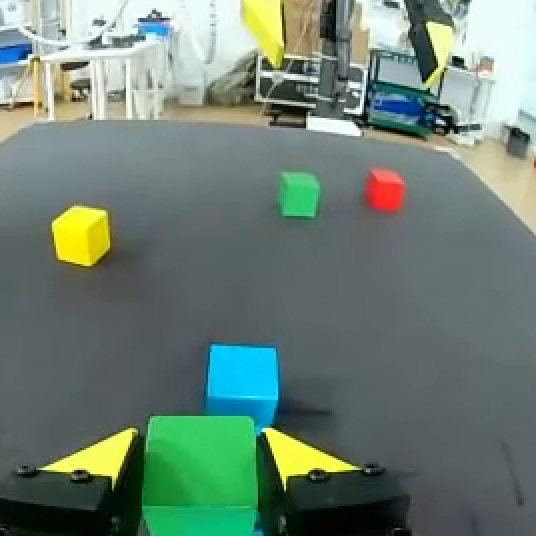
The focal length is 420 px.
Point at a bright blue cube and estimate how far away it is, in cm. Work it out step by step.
Position in the image: (243, 379)
Opposite edges: (207, 387), (279, 387)
Span in the image = 279 − 207 = 72 px
True span ≈ 3.0 cm
Distance from the camera = focal length × true span / span in the image = 420 × 3.0 / 72 = 17.5 cm
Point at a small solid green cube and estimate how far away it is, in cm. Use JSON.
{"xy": [199, 487], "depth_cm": 9.3}
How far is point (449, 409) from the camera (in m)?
0.20
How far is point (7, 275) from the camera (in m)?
0.28
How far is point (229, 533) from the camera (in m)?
0.10
